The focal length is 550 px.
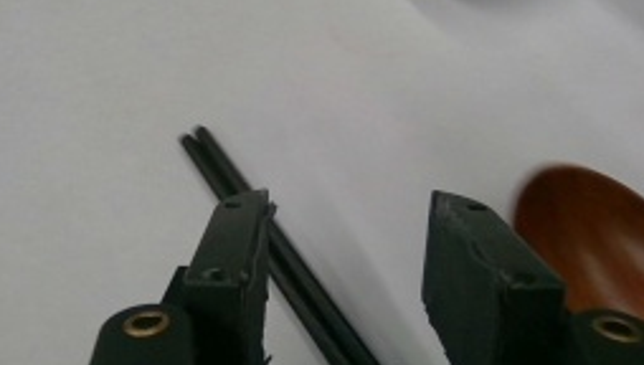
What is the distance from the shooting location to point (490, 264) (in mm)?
75

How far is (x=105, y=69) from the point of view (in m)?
0.192

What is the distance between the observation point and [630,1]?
186 mm

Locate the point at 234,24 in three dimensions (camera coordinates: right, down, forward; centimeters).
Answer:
(-3.1, -5.7, 19.7)

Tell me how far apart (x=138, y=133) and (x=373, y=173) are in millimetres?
77

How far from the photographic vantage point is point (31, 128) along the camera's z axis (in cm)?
18.1

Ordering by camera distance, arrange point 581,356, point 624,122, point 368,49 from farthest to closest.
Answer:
point 368,49 > point 624,122 > point 581,356

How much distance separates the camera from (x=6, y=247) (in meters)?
0.158

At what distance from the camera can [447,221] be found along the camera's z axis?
3.59 inches

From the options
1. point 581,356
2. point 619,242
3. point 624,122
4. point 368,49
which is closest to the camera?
point 581,356

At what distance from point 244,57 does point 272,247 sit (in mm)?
73

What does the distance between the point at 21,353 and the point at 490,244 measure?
0.126m

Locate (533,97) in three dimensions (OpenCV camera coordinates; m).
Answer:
(0.063, -0.025, 0.169)

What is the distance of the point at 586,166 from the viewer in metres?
0.156

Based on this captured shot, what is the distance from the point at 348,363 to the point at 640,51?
0.131m

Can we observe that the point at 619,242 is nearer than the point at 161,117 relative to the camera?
Yes

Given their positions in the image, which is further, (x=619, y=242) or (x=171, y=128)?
(x=171, y=128)

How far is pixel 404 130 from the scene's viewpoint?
167mm

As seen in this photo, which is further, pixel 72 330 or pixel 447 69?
pixel 447 69

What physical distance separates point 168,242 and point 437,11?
11.7cm

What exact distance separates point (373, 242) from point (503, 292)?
80mm

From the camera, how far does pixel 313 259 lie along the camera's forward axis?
0.148m

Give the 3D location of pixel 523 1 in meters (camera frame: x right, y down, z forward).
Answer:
(0.068, -0.061, 0.190)
